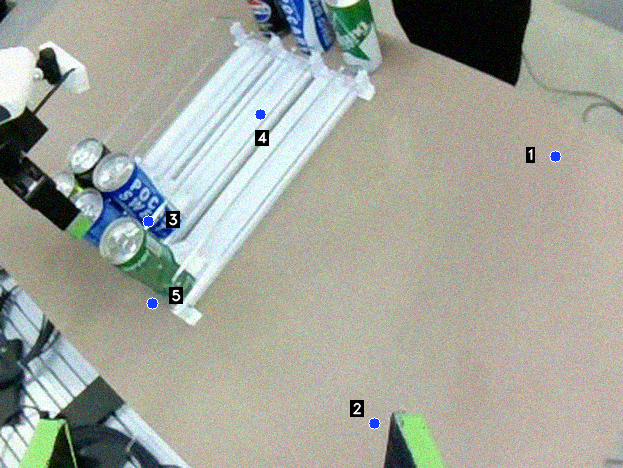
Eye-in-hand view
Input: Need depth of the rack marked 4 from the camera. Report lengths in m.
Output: Looks like 0.766 m.
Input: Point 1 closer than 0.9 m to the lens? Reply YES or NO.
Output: YES
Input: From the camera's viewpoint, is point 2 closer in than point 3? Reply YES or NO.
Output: YES
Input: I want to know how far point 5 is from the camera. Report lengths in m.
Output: About 0.696 m.
